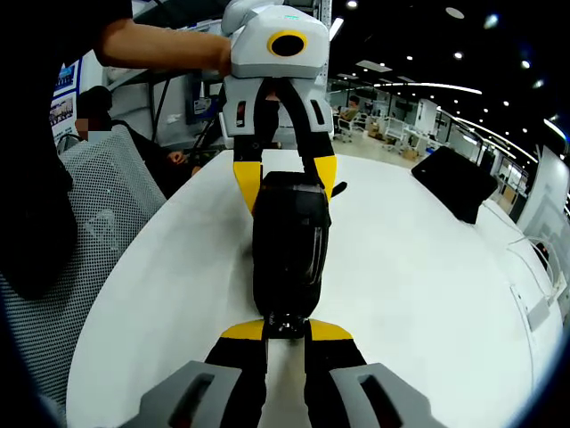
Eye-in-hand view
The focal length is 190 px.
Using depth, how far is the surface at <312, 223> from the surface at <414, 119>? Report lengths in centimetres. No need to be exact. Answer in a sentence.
The segment joining the surface at <312, 223> and the surface at <414, 119> has a length of 611 cm.

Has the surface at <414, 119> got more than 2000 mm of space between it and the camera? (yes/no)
yes

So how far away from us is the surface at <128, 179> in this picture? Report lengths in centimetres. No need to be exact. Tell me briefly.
The surface at <128, 179> is at a depth of 20 cm.

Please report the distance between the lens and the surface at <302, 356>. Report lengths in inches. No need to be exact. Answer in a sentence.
Measured from the camera, the surface at <302, 356> is 4 in away.

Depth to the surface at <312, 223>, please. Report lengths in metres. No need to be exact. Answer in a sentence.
The surface at <312, 223> has a depth from the camera of 0.10 m.

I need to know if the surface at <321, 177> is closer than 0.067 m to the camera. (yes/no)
no

